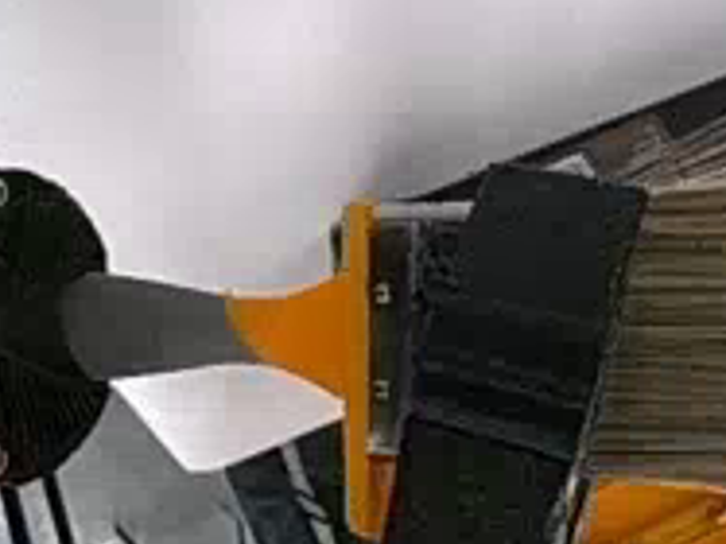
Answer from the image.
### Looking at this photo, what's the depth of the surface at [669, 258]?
roughly 139 millimetres

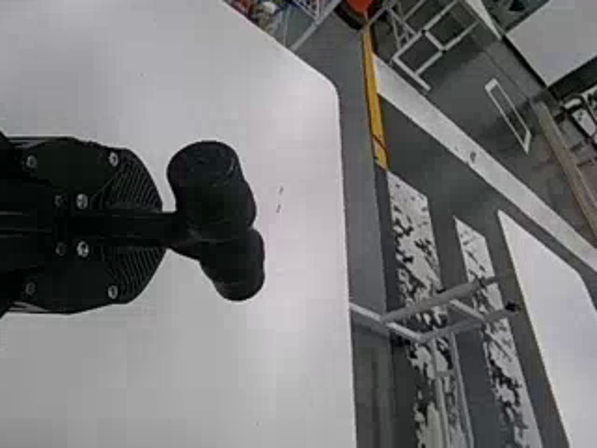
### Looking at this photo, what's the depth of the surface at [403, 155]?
roughly 2830 millimetres

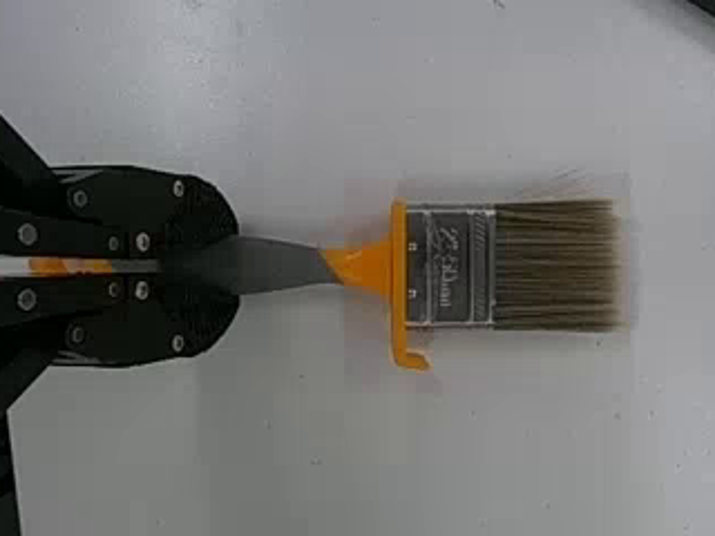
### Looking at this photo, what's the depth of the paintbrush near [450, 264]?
roughly 184 millimetres

